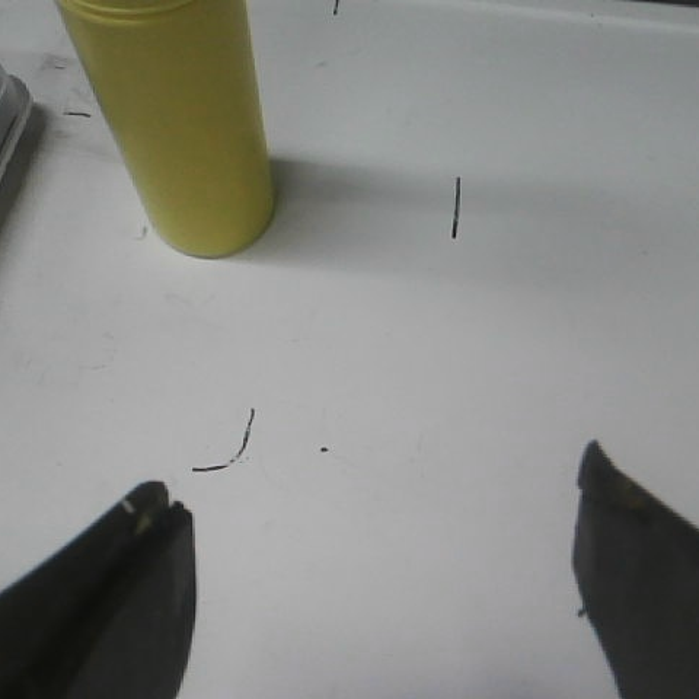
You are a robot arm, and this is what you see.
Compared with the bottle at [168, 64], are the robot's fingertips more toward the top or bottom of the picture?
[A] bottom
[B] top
A
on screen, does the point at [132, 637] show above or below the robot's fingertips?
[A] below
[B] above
A
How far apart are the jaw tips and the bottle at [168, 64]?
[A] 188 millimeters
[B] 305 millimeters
A
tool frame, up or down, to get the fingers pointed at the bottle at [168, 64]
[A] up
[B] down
A
